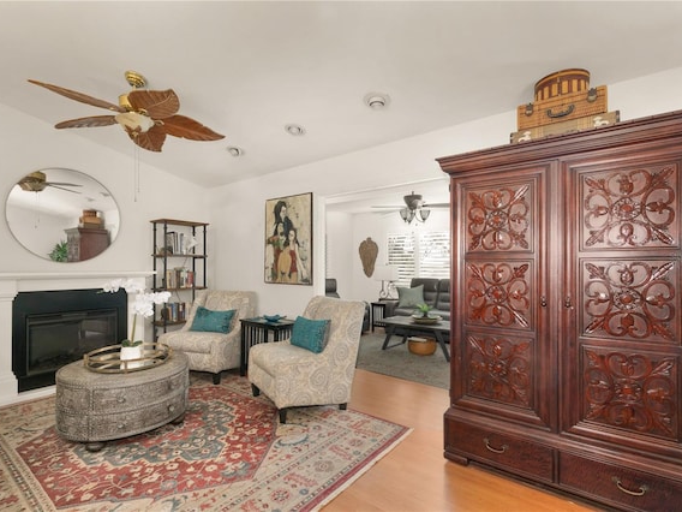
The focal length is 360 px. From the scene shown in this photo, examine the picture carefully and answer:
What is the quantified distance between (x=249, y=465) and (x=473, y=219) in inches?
85.0

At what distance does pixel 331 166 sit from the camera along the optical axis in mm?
4077

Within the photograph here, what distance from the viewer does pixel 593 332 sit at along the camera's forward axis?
1986 millimetres

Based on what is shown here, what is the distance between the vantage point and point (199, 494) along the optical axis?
198 centimetres

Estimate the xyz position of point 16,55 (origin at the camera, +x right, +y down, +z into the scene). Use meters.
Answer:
(-2.53, -1.55, 2.67)

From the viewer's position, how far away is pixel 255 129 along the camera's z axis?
3.53 m

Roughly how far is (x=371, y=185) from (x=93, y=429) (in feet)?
10.2

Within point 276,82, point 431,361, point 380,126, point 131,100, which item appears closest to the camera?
point 131,100

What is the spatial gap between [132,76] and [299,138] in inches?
60.3

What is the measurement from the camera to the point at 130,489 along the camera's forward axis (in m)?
2.01

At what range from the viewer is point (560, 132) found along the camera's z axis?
7.12ft

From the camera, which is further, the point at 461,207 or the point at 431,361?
the point at 431,361

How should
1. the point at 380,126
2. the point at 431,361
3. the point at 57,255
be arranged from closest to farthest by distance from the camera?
the point at 380,126 → the point at 57,255 → the point at 431,361

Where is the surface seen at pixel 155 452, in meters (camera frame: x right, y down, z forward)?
(-1.28, 1.35, 2.40)

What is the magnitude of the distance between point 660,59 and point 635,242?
1.21 meters

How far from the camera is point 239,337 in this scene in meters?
4.12

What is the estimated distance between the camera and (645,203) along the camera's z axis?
1860mm

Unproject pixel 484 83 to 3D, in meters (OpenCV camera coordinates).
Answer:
(1.00, -1.21, 2.53)

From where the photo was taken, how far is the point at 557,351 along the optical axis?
2.06m

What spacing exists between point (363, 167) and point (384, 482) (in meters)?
2.83

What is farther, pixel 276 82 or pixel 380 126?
pixel 380 126

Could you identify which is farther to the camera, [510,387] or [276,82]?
[276,82]

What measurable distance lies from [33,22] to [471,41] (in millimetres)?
2848
